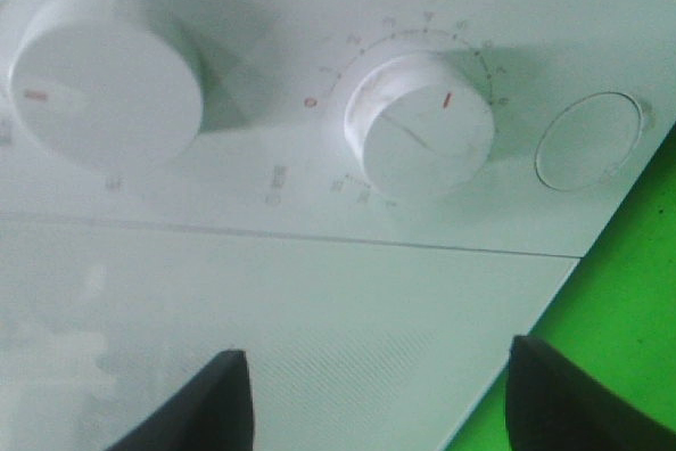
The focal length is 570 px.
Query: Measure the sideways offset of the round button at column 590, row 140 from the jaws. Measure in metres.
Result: 0.071 right
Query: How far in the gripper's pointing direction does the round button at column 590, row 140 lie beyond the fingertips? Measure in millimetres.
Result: 73
